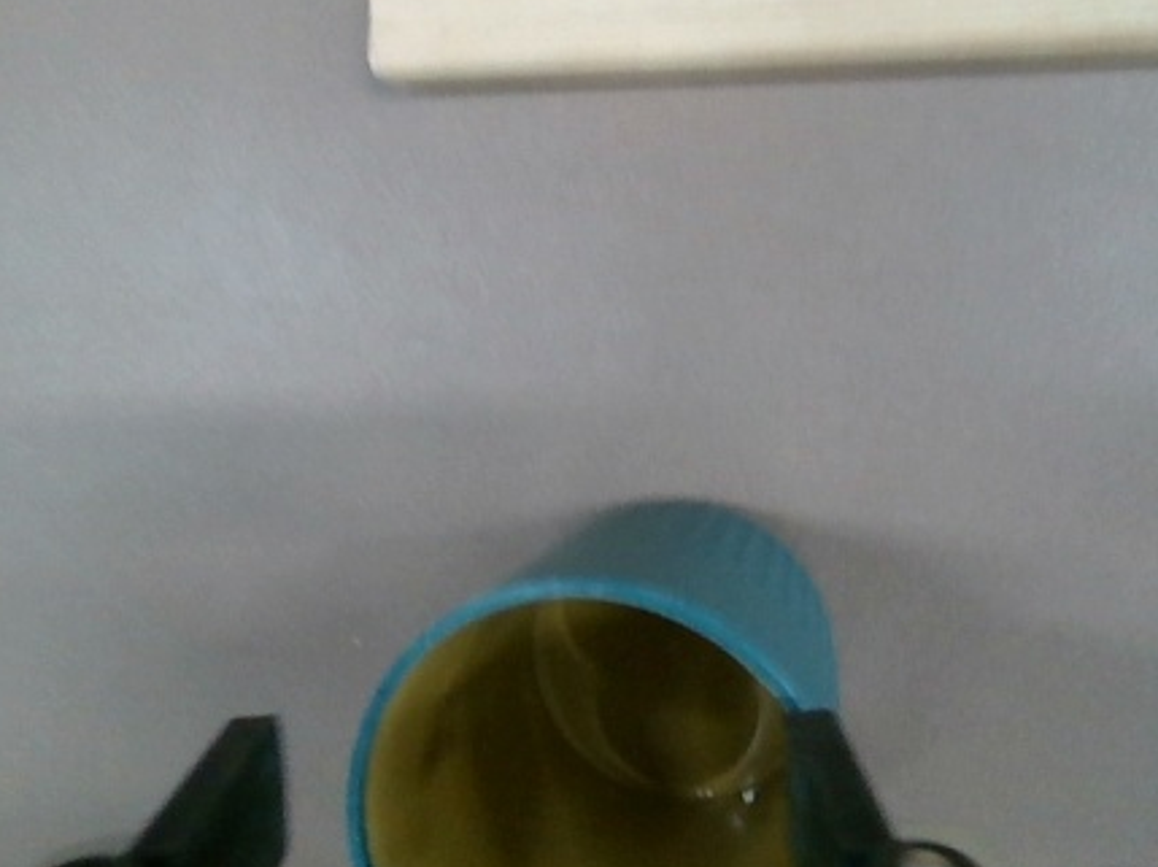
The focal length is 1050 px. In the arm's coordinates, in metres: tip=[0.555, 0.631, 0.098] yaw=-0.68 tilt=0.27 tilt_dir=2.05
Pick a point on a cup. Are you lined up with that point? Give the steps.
Cup: at (570, 781)
Going straight down, the gripper lands at: (645, 612)
Gap right in the picture ~ -0.015 m
Gap up in the picture ~ -0.035 m
Picture right, in the arm's axes = (cos(yaw), sin(yaw)) = (cos(-0.68), sin(-0.68)) = (0.778, -0.629)
Picture up, in the arm's axes = (-sin(yaw), cos(yaw)) = (0.629, 0.778)
Move = gap right * picture right + gap up * picture up = -0.015 * (0.778, -0.629) + (-0.035) * (0.629, 0.778) = (-0.034, -0.018) m
New position = tip + move = (0.555, 0.631) + (-0.034, -0.018) = (0.521, 0.613) m
Length of the move = sqrt((-0.034)**2 + (-0.018)**2) = 0.038 m
Lined up (within 0.02 m)? 0.038 >= 0.02, so no
